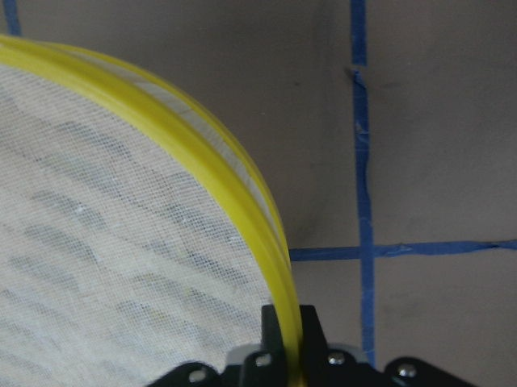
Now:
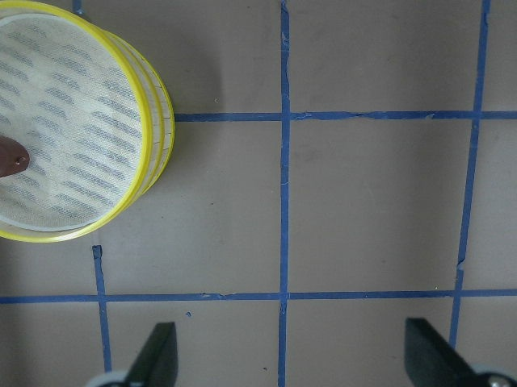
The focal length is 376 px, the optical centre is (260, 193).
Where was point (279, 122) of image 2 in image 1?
[357, 262]
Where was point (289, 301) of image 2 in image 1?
out of view
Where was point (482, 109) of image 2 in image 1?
out of view
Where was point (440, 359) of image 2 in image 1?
on the gripper
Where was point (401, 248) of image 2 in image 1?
out of view
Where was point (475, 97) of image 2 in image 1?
out of view
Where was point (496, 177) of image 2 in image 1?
out of view
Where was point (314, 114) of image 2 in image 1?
[415, 248]
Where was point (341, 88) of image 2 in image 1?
[461, 205]
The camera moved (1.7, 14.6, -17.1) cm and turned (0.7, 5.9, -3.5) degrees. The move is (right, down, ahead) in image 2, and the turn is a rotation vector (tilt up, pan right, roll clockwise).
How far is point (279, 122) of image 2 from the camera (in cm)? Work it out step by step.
In image 1: (357, 262)
Lens distortion: small
Without the rotation = (357, 262) rotated by (-0.7, -5.9, 3.5) degrees = (312, 270)
Disparity in y = 270 - 122 = 148 px
Pixels from centre = 270 - 193 = 77 px
Depth = (focal length * move down - pixels from centre * move ahead) / disparity = (376 * 14.6 - 77 * (-17.1)) / 148 = (5489.6 - (-1316.7)) / 148 = 6806.3 / 148 = 46.0 cm
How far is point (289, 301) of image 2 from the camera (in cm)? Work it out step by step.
In image 1: out of view, so can't triangulate
Estimated depth ≈ 50.8 cm
